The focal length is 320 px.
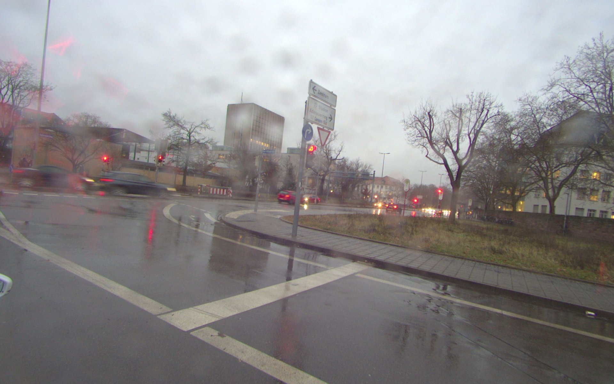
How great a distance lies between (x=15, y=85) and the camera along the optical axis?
12.2 m

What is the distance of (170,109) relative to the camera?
49955 mm

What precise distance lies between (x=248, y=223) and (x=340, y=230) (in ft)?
12.6

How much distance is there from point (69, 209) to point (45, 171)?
4.62 feet

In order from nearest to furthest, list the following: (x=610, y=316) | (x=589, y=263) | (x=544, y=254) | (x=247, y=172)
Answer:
(x=610, y=316), (x=589, y=263), (x=544, y=254), (x=247, y=172)

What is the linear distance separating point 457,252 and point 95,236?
34.8 ft

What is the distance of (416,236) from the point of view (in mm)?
12721

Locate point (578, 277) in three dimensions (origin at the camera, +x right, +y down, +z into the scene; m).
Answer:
(7.55, 2.06, 8.80)

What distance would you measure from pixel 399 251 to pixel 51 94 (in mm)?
12611

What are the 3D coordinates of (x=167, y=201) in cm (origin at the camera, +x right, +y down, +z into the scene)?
(-846, 2, 1889)

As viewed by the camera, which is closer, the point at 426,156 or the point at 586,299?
the point at 586,299

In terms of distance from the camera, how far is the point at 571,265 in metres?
9.98

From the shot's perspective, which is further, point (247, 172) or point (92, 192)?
point (247, 172)

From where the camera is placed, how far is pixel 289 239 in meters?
10.5

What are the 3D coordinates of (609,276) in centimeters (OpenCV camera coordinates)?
(856, 208, 897)

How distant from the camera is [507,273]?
8672 millimetres

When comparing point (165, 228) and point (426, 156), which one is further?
point (426, 156)

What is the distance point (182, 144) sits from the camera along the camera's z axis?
5478 centimetres

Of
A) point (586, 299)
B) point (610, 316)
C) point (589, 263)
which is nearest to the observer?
point (610, 316)

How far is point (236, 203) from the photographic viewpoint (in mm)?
31670

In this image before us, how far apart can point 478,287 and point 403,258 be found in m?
2.20

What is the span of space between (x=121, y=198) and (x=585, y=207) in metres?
71.4

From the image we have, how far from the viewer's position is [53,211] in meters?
10.8
